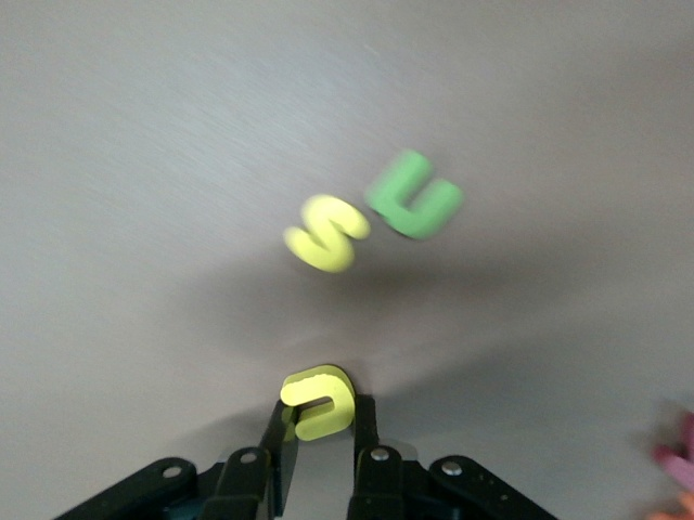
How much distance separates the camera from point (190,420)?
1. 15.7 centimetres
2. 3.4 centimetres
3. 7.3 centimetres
1. 15.7 centimetres
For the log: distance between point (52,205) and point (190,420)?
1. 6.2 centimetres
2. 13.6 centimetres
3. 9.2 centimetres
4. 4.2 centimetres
3. 9.2 centimetres
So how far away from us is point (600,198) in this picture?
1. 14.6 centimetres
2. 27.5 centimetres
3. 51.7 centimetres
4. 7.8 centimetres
1. 14.6 centimetres
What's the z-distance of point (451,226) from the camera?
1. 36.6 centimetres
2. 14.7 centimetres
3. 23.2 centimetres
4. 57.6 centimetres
2. 14.7 centimetres
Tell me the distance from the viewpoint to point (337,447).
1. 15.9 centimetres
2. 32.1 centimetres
1. 15.9 centimetres
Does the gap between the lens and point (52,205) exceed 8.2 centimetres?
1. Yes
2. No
1. Yes
